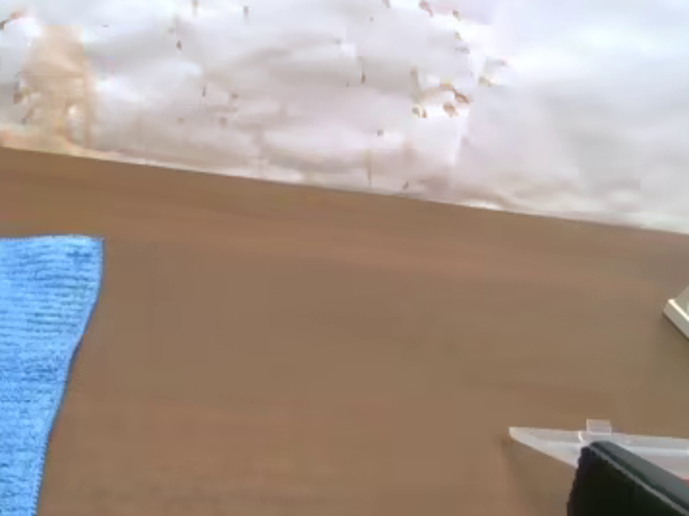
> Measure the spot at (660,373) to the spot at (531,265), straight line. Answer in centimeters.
14.3 centimetres
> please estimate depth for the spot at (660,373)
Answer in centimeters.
48.6 centimetres
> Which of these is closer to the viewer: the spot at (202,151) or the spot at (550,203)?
The spot at (202,151)
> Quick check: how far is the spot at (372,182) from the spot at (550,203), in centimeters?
19.8 centimetres
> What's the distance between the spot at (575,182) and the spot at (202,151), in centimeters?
39.3 centimetres
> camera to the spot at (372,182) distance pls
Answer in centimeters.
65.3 centimetres
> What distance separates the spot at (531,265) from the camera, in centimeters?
59.2 centimetres
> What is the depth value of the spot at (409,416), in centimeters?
37.7 centimetres
